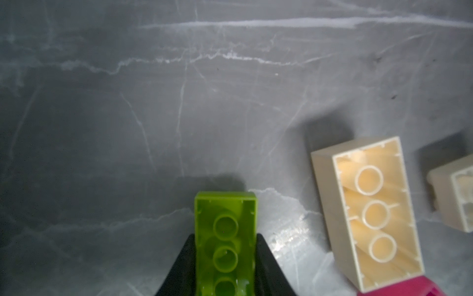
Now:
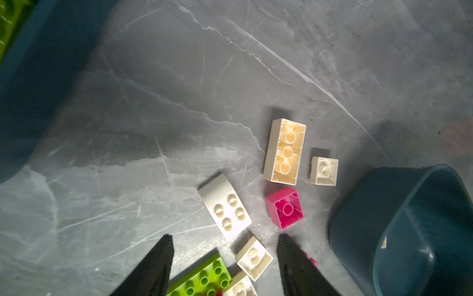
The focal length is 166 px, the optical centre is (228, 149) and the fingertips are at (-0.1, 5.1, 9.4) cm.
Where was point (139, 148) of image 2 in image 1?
out of view
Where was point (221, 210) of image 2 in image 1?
out of view
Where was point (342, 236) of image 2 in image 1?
out of view
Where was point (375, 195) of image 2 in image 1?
out of view
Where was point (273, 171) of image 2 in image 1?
[359, 271]
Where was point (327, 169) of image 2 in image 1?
out of view
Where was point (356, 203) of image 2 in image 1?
out of view
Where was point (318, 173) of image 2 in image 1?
[462, 198]
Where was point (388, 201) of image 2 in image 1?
out of view
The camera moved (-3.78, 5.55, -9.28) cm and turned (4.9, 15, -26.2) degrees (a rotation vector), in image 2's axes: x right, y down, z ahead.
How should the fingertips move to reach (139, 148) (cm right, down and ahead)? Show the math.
Same point in image 1: out of view, so can't triangulate
Depth ≈ 16.1 cm
Right of the camera = (x − centre x) × depth / focal length = (139 − 228) × 16.1 / 166 = -8.6 cm
Down from the camera = (y − centre y) × depth / focal length = (148 − 149) × 16.1 / 166 = -0.1 cm
From the fingertips = (right, down, depth) − fingertips = (-8.6, -0.1, 16.1) − (-0.1, 5.1, 9.4) = (-8.5, -5.2, 6.7) cm
Between the fingers? no
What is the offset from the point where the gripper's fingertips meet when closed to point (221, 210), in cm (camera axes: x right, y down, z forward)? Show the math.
Same point in image 1: out of view, so can't triangulate
Depth ≈ 16.5 cm
Right of the camera ≈ -0.6 cm
Down from the camera ≈ 5.7 cm
From the fingertips = (right, down, depth) − fingertips = (-0.6, 5.7, 16.5) − (-0.1, 5.1, 9.4) = (-0.5, 0.6, 7.1) cm
Between the fingers? no
